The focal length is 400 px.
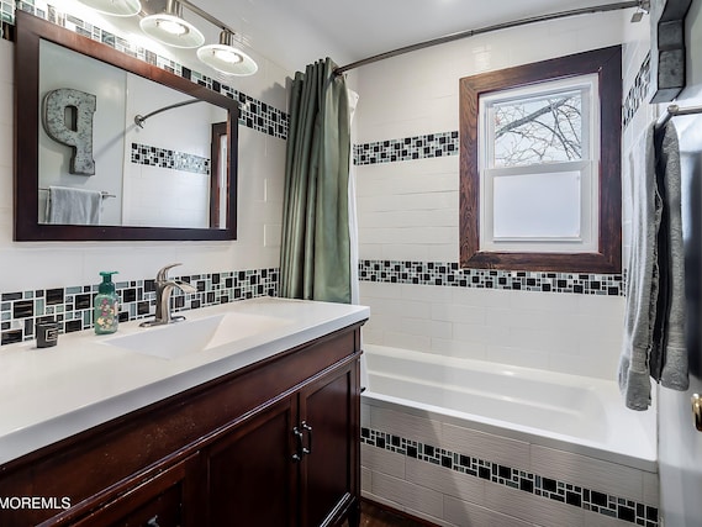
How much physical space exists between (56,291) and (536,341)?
2249mm

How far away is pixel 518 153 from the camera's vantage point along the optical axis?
2360 mm

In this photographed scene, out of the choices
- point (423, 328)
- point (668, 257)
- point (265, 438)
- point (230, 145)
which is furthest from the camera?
point (423, 328)

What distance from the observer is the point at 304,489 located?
1305 mm

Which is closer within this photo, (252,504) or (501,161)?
(252,504)

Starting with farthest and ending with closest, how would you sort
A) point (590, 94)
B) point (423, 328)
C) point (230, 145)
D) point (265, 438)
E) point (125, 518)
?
point (423, 328), point (590, 94), point (230, 145), point (265, 438), point (125, 518)

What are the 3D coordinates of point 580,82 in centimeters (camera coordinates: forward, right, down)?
(217, 123, -97)

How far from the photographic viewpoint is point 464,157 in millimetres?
2423

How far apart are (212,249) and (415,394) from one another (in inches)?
60.4

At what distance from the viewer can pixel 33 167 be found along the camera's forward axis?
44.0 inches

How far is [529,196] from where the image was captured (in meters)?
2.31

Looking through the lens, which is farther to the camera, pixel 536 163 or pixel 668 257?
pixel 536 163

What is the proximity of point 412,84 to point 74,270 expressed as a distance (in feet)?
7.20

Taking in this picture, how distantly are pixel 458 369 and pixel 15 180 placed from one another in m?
2.22

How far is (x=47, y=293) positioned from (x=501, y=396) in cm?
217

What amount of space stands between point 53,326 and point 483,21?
2523mm

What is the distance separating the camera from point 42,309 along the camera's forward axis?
115 cm

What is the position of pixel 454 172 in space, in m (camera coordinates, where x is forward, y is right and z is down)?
(2.46, 0.63, -0.56)

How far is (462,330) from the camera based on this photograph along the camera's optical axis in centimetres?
249

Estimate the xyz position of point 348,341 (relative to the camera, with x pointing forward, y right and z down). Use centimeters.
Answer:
(159, -1, 31)

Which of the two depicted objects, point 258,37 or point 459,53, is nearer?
point 258,37

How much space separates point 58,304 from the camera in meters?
1.19

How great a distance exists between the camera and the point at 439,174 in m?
2.51
